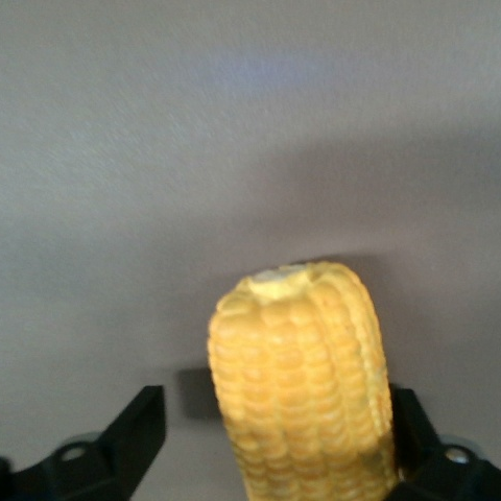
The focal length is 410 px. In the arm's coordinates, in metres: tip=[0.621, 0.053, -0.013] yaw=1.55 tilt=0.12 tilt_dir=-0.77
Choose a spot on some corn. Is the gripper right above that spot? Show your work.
Corn: at (296, 350)
Spot straight below the gripper: (282, 399)
Offset right in the picture ≈ 0.011 m
Offset up in the picture ≈ 0.043 m
Picture right, in the arm's axes = (cos(yaw), sin(yaw)) = (cos(1.55), sin(1.55)) = (0.021, 1.000)
Picture up, in the arm's axes = (-sin(yaw), cos(yaw)) = (-1.000, 0.021)
Move = offset right * picture right + offset up * picture up = 0.011 * (0.021, 1.000) + 0.043 * (-1.000, 0.021) = (-0.043, 0.012) m
Goal = tip + move = (0.621, 0.053) + (-0.043, 0.012) = (0.578, 0.065) m
Distance to move = sqrt((-0.043)^2 + 0.012^2) = 0.045 m
Lined up (within 0.02 m)? 0.045 >= 0.02, so no
